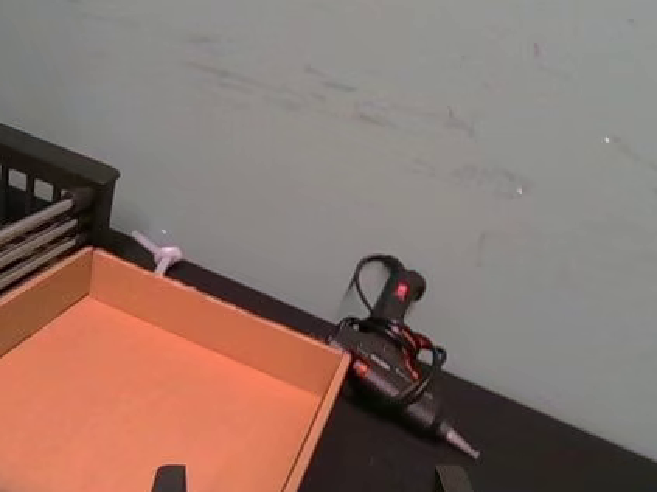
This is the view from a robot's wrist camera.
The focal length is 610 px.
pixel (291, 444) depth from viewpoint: 36.6 centimetres
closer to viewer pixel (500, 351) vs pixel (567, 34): Pixel (567, 34)
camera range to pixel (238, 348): 42.2 centimetres
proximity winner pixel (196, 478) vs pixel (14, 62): Pixel (196, 478)
